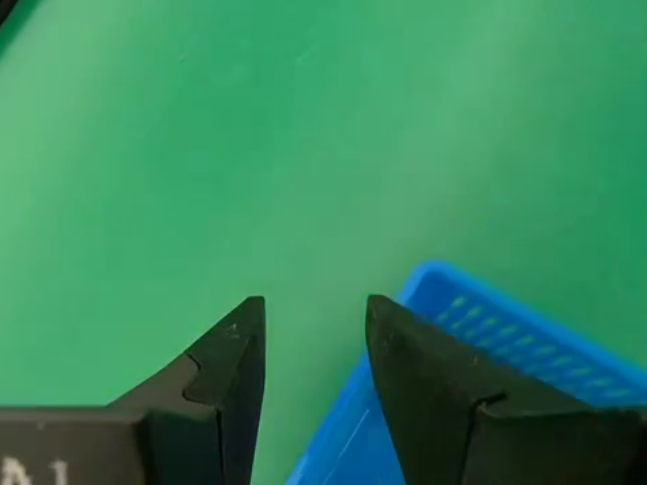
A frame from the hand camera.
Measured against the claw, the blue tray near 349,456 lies right.
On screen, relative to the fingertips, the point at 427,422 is lower.
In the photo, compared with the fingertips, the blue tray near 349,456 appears lower.
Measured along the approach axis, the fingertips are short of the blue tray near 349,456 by 63 mm.
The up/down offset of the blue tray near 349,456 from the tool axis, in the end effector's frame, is 108 mm down.
